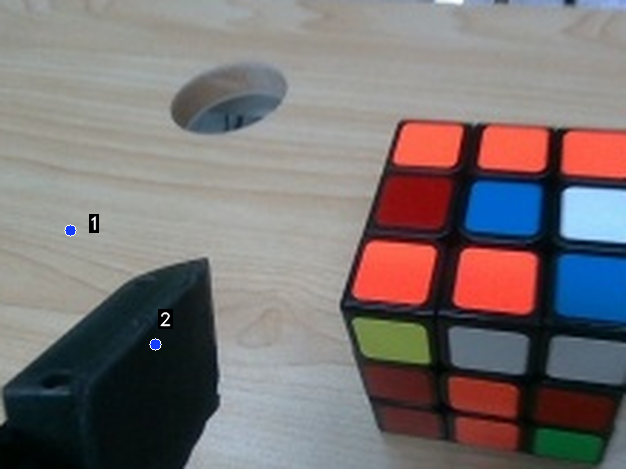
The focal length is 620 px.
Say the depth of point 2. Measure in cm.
7.7
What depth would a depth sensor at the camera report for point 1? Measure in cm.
23.5
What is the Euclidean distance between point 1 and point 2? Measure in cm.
17.3
